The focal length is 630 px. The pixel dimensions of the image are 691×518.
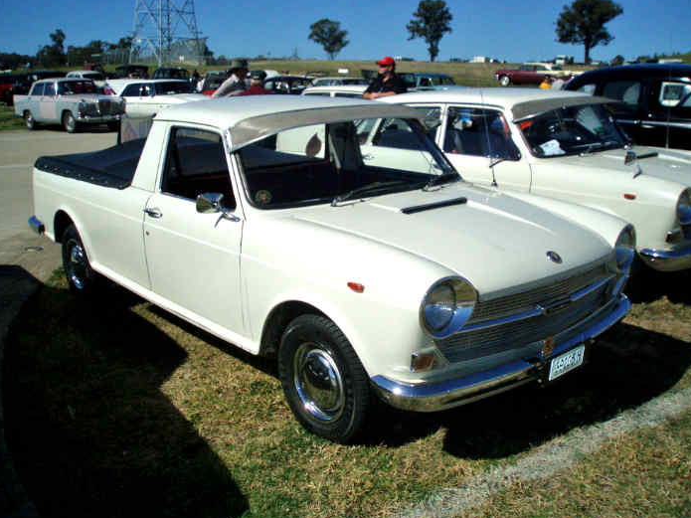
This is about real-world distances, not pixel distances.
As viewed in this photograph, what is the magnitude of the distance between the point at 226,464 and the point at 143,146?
8.45ft

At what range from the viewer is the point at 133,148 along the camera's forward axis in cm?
505

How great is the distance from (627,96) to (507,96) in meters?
3.02

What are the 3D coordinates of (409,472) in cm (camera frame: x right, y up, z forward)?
(31, -105, 309)

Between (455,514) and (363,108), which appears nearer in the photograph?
(455,514)

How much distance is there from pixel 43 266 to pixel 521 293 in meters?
5.05

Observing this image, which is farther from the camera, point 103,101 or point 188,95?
point 103,101

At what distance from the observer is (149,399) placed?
3831 millimetres

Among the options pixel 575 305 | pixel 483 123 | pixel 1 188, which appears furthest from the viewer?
pixel 1 188

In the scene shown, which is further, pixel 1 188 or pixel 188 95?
pixel 188 95

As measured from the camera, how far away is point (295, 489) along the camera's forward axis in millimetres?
2977

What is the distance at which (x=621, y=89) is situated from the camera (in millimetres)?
8173

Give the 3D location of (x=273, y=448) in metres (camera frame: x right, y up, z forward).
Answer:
(-0.38, -1.00, 3.30)

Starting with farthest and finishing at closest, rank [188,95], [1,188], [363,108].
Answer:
1. [188,95]
2. [1,188]
3. [363,108]

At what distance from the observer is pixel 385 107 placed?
4.34 meters

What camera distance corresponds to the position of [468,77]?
50.5 meters

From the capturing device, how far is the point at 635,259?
5.05 meters

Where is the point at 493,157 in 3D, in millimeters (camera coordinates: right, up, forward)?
(1383, 947, 5904)

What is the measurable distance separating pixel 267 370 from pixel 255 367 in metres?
0.10

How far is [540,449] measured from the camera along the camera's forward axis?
3258 mm

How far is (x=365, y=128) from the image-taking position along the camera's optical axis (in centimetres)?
438

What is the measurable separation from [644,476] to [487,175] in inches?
134

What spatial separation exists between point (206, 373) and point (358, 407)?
58.8 inches
